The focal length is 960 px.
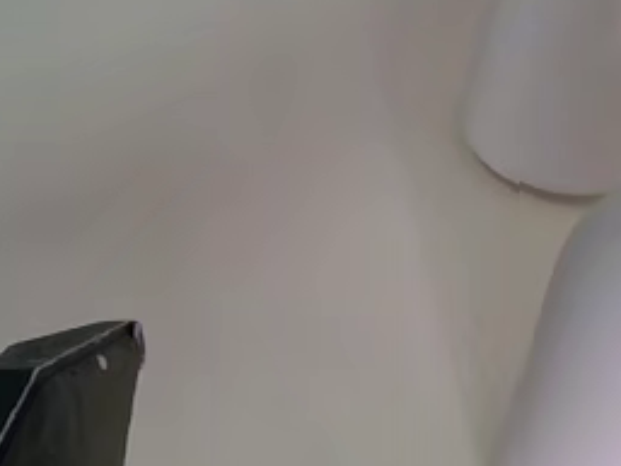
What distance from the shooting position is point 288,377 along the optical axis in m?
0.311

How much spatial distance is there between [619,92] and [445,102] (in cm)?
9.2

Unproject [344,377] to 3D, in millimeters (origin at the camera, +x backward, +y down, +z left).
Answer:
(-312, 47, -11)

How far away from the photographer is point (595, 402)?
21.6cm

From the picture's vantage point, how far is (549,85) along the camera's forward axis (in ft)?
1.120

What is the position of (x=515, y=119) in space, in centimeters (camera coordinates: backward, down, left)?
(-35.4, -4.2, -7.6)

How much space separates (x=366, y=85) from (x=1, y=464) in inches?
14.57

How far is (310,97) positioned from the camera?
418mm

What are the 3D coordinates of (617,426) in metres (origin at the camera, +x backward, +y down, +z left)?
(-0.213, 0.044, -0.069)

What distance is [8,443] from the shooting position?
69 mm

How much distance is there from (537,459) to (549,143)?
0.486 feet

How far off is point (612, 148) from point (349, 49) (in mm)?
139

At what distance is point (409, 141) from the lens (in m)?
0.400

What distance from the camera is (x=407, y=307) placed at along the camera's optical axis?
1.097 ft

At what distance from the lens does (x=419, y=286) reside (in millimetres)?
342

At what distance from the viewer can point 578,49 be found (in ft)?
1.085
